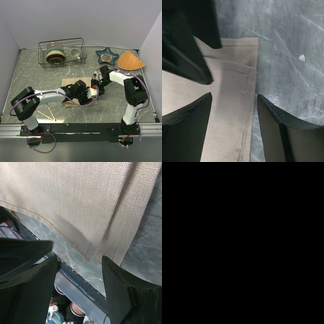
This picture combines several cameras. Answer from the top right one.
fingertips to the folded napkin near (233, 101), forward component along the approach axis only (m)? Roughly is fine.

Around 0.02 m

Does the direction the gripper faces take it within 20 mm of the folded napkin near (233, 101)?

No

